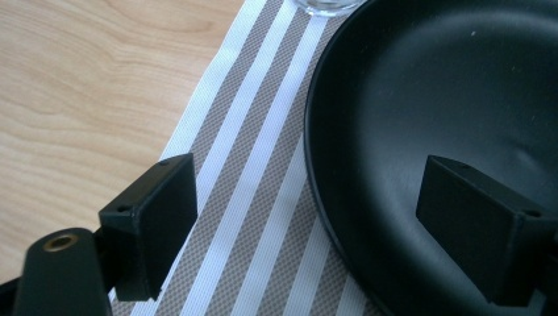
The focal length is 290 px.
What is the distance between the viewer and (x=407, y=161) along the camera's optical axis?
14.6 centimetres

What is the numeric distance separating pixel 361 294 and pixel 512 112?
0.123 m

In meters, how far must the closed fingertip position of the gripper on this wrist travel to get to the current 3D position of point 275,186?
0.042

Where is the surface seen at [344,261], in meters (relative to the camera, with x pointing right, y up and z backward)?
(0.026, -0.041, -0.113)

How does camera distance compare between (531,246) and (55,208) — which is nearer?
(531,246)

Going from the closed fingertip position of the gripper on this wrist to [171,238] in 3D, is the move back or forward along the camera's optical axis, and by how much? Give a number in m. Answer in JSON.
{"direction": "back", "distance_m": 0.033}

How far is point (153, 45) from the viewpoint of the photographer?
19.3cm

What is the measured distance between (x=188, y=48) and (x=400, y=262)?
17.6 cm

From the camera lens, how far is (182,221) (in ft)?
0.281

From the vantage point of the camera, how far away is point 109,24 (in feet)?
0.666

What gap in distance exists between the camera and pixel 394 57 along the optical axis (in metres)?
0.162

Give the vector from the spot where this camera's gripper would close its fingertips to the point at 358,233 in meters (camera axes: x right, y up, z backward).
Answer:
(0.026, -0.026, -0.011)

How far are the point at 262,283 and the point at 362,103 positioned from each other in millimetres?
106

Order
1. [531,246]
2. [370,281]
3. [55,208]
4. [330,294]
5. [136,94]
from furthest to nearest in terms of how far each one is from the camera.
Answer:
[136,94] > [55,208] > [330,294] > [370,281] > [531,246]

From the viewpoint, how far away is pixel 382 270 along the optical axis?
4.59 inches

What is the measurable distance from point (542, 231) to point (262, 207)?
110mm

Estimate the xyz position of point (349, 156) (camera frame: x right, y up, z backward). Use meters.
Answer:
(0.035, 0.001, -0.143)

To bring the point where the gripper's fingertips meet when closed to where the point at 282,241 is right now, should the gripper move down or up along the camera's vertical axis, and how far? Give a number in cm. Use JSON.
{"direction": "down", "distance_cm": 3.5}

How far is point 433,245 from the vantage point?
5.14 inches

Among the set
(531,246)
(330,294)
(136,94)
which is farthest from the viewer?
(136,94)

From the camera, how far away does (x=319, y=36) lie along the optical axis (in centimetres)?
18.4

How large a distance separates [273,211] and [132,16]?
0.570 feet

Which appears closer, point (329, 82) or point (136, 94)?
point (329, 82)

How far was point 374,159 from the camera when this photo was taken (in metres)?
0.146

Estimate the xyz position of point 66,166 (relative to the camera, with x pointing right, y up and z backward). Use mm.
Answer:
(-125, -5, -167)

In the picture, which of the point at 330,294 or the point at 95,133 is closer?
the point at 330,294

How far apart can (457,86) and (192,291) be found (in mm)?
176
